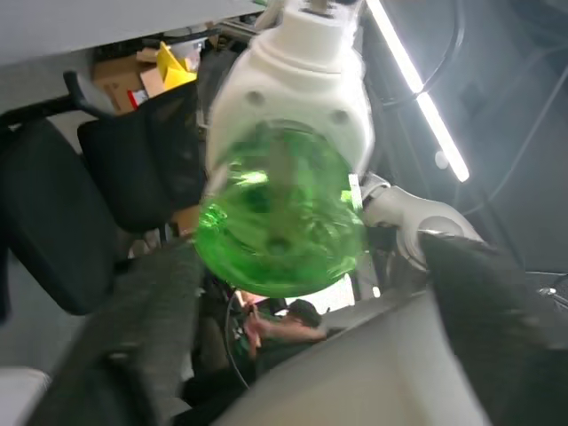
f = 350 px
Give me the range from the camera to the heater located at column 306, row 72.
9.8 centimeters.
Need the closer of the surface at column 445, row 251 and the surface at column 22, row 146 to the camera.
The surface at column 445, row 251.
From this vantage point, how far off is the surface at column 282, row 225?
9.4 centimeters.
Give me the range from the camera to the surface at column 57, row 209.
83.7 centimeters.
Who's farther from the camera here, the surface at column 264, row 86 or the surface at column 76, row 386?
The surface at column 264, row 86.
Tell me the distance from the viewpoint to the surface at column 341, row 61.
9.8 centimeters.
